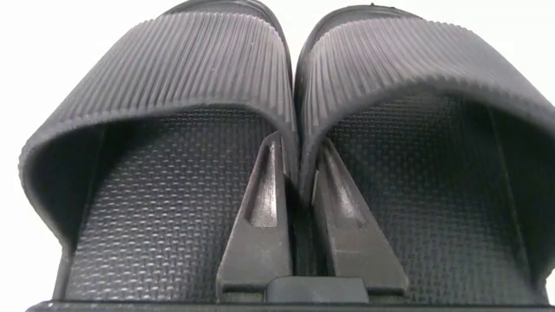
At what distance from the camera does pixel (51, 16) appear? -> Approximately 29.6 centimeters.
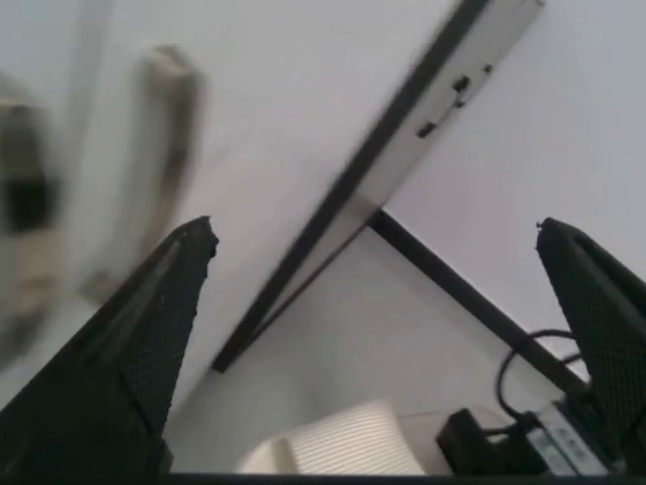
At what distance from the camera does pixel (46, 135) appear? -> Approximately 15.6 centimeters.
